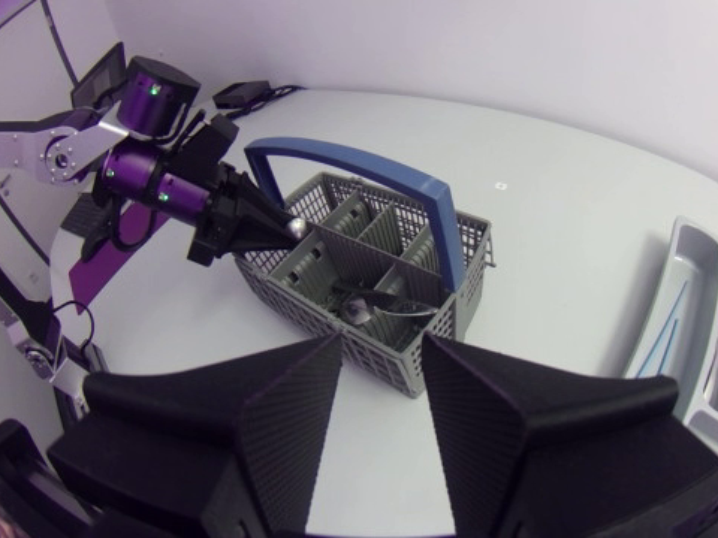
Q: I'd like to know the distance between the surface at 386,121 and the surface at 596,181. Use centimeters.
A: Straight line: 45.5 centimeters.
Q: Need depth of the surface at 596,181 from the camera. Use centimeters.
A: About 44.1 centimeters.
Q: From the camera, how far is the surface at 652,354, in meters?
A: About 0.259 meters.
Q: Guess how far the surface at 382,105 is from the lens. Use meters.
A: Maybe 0.767 meters.
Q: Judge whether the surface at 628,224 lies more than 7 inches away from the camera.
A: Yes
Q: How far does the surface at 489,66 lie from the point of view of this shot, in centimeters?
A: Estimated at 59.0 centimeters.
